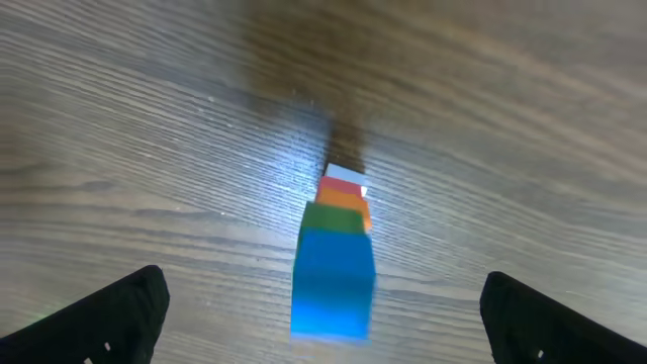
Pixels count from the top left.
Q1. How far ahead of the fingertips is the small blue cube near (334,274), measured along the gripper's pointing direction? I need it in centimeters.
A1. 1.2 cm

